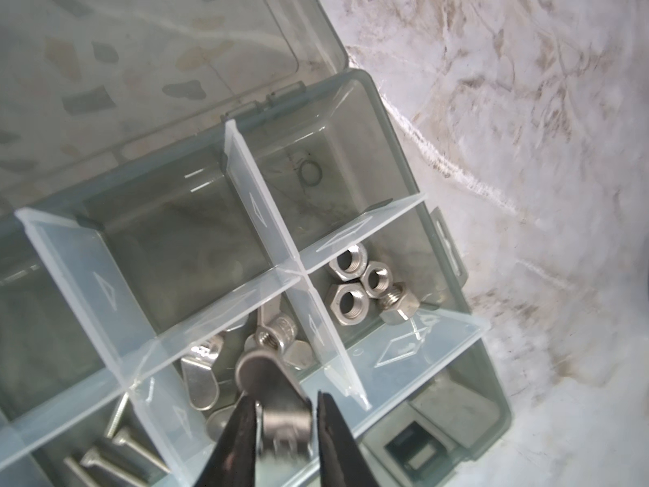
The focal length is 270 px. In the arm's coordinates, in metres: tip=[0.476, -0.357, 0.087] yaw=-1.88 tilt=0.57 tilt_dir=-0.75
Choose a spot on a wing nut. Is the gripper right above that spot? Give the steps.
Wing nut: pixel (285, 421)
Where the gripper would land: (286, 414)
Offset right in the image: about -0.001 m
Offset up in the image: about 0.001 m
Image right, in the arm's axes = (cos(yaw), sin(yaw)) = (cos(-1.88), sin(-1.88)) = (-0.304, -0.953)
Image up, in the arm's axes = (-sin(yaw), cos(yaw)) = (0.953, -0.304)
Move = offset right * image right + offset up * image up = -0.001 * (-0.304, -0.953) + 0.001 * (0.953, -0.304) = (0.001, 0.001) m
Target = tip + move = (0.476, -0.357) + (0.001, 0.001) = (0.477, -0.356) m
Length of the move = sqrt(0.001^2 + 0.001^2) = 0.001 m
Lined up (within 0.02 m)? 0.001 < 0.02, so yes
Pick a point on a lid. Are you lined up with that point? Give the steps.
Lid: pixel (72, 84)
Where the gripper would land: (286, 414)
Offset right in the image: about -0.094 m
Offset up in the image: about 0.137 m
Image right, in the arm's axes = (cos(yaw), sin(yaw)) = (cos(-1.88), sin(-1.88)) = (-0.304, -0.953)
Image up, in the arm's axes = (-sin(yaw), cos(yaw)) = (0.953, -0.304)
Move = offset right * image right + offset up * image up = -0.094 * (-0.304, -0.953) + 0.137 * (0.953, -0.304) = (0.159, 0.048) m
Target = tip + move = (0.476, -0.357) + (0.159, 0.048) = (0.635, -0.309) m
Length of the move = sqrt(0.159^2 + 0.048^2) = 0.166 m
Lined up (within 0.02 m)? 0.166 >= 0.02, so no
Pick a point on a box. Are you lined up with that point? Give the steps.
Box: pixel (401, 169)
Where the gripper would land: (286, 414)
Offset right in the image: about 0.069 m
Offset up in the image: about 0.093 m
Image right, in the arm's axes = (cos(yaw), sin(yaw)) = (cos(-1.88), sin(-1.88)) = (-0.304, -0.953)
Image up, in the arm's axes = (-sin(yaw), cos(yaw)) = (0.953, -0.304)
Move = offset right * image right + offset up * image up = 0.069 * (-0.304, -0.953) + 0.093 * (0.953, -0.304) = (0.068, -0.094) m
Target = tip + move = (0.476, -0.357) + (0.068, -0.094) = (0.544, -0.451) m
Length of the move = sqrt(0.068^2 + (-0.094)^2) = 0.116 m
Lined up (within 0.02 m)? 0.116 >= 0.02, so no
